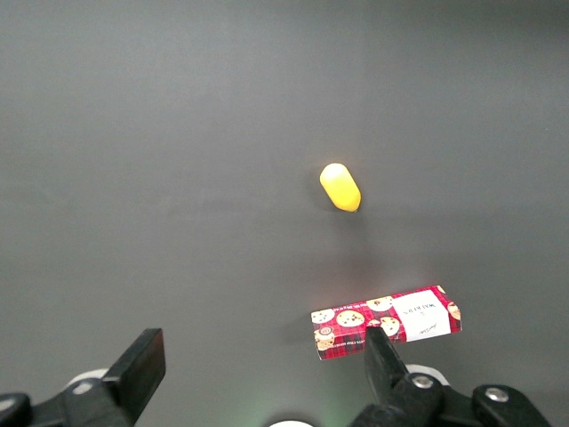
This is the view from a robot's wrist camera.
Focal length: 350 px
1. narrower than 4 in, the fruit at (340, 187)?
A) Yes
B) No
A)
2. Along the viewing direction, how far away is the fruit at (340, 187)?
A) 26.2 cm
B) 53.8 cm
B)
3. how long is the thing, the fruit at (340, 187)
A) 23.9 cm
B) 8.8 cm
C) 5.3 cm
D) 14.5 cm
B)
